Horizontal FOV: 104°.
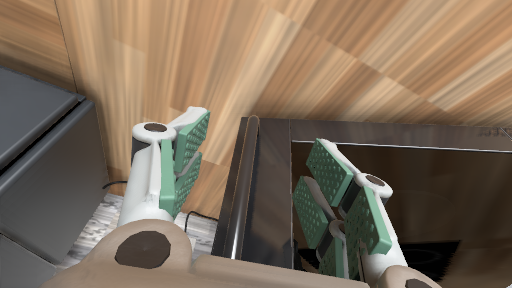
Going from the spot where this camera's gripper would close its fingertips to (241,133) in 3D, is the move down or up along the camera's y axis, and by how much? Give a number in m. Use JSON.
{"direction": "up", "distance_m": 0.030}

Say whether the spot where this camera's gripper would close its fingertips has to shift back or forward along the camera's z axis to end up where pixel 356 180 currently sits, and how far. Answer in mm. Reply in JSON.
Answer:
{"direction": "back", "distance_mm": 36}

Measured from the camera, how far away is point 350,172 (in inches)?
3.78

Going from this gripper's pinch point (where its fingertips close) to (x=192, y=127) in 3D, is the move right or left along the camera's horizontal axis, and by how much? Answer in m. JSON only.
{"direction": "left", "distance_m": 0.029}

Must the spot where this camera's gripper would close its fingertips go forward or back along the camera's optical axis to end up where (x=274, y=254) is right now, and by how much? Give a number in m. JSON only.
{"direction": "forward", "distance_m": 0.053}

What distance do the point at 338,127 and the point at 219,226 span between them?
0.21 meters

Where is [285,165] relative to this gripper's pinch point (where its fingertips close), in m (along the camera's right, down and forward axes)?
(0.036, 0.011, 0.119)

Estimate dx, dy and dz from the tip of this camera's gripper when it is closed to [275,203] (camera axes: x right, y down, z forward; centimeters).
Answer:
(2.1, 4.8, 8.6)

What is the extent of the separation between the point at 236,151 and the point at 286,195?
0.284ft

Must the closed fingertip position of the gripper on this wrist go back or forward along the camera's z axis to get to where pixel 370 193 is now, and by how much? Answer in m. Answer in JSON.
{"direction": "back", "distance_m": 0.047}

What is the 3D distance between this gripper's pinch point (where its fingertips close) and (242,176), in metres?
0.07

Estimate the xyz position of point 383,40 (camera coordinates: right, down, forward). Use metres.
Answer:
(0.142, -0.115, 0.227)

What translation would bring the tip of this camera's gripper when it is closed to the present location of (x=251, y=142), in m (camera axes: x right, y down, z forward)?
(-0.004, -0.017, 0.094)

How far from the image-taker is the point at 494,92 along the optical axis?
258mm

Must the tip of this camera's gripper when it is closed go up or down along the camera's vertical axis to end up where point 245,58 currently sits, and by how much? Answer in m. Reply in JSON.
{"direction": "up", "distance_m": 0.123}

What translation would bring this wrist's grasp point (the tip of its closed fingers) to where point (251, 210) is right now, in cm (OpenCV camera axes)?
(-0.4, 5.4, 8.2)

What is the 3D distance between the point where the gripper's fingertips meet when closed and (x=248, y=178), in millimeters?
67

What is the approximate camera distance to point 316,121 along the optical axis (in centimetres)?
29.9

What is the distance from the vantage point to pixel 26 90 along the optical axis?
26.9 cm

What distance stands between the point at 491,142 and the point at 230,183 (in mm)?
338
